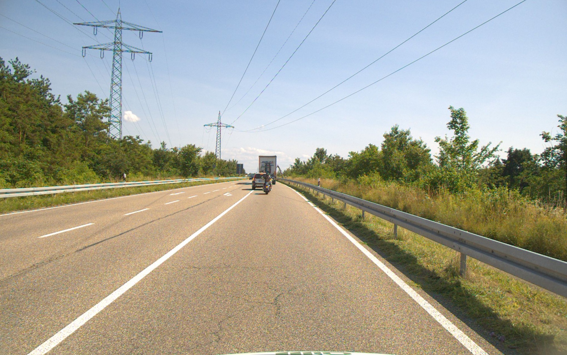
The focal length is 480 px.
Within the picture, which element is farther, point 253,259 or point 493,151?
point 493,151

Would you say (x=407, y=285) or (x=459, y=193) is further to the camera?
(x=459, y=193)

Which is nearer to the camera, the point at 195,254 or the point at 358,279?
the point at 358,279

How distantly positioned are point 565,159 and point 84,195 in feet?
75.6

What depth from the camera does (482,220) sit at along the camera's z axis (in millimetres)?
14397

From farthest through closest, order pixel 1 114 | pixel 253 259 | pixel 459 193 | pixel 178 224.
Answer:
pixel 1 114 > pixel 459 193 > pixel 178 224 > pixel 253 259

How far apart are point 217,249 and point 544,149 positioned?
16.1 meters

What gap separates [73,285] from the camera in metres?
6.30

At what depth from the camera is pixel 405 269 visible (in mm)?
7558

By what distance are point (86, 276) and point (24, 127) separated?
36.9m

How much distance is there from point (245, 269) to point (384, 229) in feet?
17.7

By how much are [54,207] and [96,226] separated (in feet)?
25.9

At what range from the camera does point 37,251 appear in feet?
28.6

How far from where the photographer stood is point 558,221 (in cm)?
1022

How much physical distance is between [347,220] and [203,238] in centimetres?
559

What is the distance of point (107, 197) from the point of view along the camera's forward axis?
26.7 meters

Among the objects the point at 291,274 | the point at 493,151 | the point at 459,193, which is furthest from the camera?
the point at 493,151

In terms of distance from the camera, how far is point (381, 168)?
40.3m

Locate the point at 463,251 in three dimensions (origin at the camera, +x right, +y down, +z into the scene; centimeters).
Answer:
(263, 110, 715)

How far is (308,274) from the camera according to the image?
7.15 meters

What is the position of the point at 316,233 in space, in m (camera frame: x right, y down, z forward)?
(0.70, 1.40, 11.94)

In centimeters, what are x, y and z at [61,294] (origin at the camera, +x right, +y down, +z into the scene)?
(-281, 141, 590)

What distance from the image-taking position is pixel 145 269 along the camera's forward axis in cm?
734
